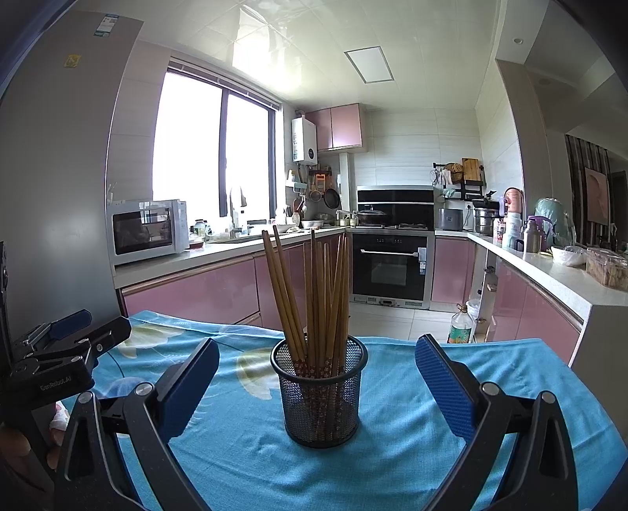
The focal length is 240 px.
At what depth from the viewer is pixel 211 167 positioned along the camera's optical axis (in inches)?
66.49

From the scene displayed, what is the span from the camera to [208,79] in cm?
134.7

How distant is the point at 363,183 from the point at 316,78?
55.24 inches

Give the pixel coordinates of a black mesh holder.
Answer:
(320,397)

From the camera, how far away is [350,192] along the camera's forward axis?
2.82 m

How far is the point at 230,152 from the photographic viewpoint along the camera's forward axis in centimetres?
186.1

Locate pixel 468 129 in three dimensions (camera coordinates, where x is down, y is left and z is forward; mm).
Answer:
(-1657, -1780, 2018)

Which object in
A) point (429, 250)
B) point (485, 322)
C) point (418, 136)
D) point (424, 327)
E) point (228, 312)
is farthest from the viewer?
point (418, 136)

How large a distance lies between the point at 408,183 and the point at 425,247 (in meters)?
0.91

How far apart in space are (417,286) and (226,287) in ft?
6.03

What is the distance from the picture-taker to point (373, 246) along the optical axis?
2.35 metres

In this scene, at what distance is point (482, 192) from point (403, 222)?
104.3cm

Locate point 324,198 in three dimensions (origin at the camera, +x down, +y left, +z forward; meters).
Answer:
(-0.901, -0.111, 2.868)

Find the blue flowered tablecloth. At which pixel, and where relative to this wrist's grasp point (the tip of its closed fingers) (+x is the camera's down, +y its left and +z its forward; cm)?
(393,452), offset (14.1, -7.5, 5.0)

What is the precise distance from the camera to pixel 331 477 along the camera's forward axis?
6.27 inches

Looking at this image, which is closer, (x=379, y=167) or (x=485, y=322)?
(x=485, y=322)

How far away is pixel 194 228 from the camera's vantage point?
4.935 ft

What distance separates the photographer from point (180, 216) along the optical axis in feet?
3.13

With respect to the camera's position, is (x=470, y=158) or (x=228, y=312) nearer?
(x=228, y=312)
